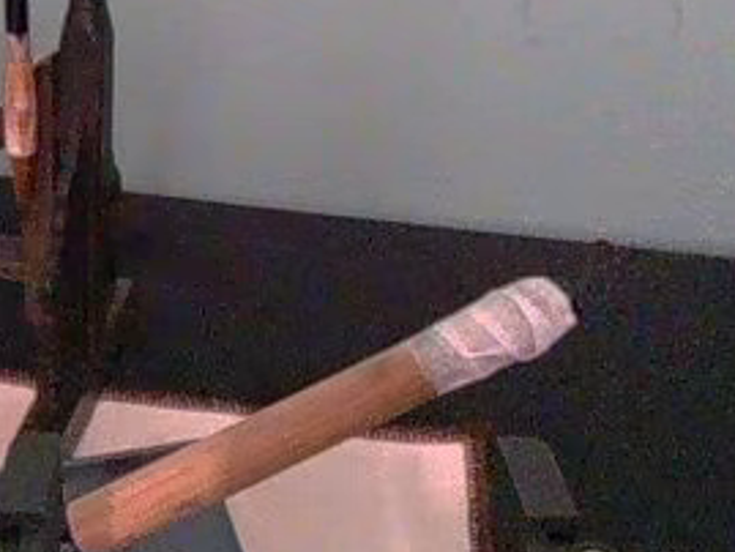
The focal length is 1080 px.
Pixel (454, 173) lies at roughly 50.1cm from the camera.
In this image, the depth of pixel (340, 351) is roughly 41.7cm.
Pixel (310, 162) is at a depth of 50.1cm.
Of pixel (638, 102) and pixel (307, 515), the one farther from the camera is pixel (638, 102).
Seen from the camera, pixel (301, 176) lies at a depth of 50.5cm.
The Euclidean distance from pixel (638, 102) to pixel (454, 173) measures 8.5cm.
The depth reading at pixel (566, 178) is 50.0cm.
